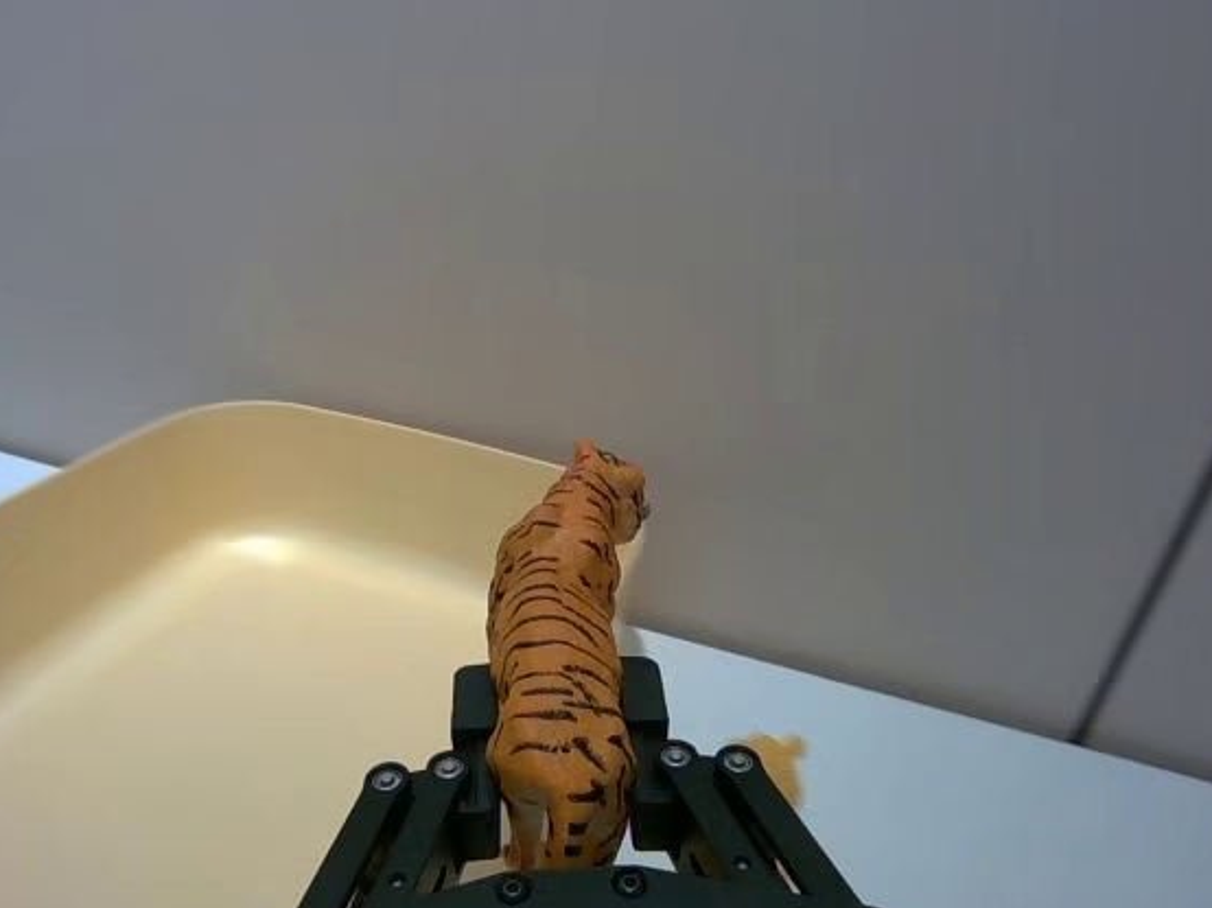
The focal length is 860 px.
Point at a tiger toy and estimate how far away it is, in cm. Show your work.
Pixel: (565, 642)
Edges: (489, 652), (620, 660)
Size in the image = sqrt((620 - 489)**2 + (660 - 652)**2) = 131 px
Physical size ~ 2.4 cm
Depth = focal length * physical size / size in the image = 860 * 2.4 / 131 = 15.8 cm
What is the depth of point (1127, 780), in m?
0.34
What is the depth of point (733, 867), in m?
0.13
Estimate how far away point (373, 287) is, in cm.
38.5
